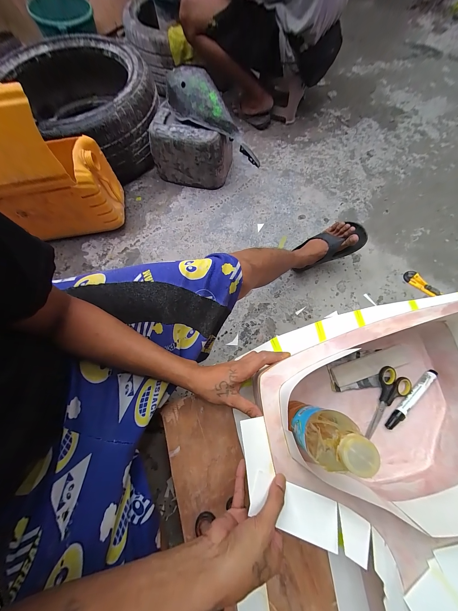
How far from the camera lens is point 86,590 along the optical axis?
0.205 m

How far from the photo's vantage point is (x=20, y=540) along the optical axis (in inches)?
11.26

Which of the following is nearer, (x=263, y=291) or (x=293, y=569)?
(x=293, y=569)

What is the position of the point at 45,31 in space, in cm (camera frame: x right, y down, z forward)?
(-81.6, -122.2, 92.4)

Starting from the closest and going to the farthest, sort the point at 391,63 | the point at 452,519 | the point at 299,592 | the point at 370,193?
the point at 452,519, the point at 299,592, the point at 370,193, the point at 391,63

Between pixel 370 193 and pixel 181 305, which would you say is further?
pixel 370 193

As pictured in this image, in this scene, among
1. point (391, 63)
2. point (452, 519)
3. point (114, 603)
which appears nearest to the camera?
point (114, 603)

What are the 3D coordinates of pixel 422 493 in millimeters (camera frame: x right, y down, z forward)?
(281, 274, 302)

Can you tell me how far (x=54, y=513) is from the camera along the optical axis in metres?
0.293

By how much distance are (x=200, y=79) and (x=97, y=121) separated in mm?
390

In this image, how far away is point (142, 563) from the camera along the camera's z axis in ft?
0.725

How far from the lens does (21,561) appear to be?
0.280 metres

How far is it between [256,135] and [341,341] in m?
1.194

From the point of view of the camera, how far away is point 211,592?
197 mm

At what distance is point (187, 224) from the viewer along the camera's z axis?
0.882 m

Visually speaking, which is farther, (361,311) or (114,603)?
(361,311)

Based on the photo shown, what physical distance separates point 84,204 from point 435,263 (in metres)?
1.331

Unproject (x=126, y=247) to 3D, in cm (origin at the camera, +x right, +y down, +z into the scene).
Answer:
(-42.0, -23.9, 84.9)

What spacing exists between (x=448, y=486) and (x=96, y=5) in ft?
8.508

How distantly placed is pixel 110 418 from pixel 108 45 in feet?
4.672

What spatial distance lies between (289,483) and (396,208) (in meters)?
1.128

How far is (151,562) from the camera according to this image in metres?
0.221

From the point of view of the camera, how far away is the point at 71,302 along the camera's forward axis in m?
0.320
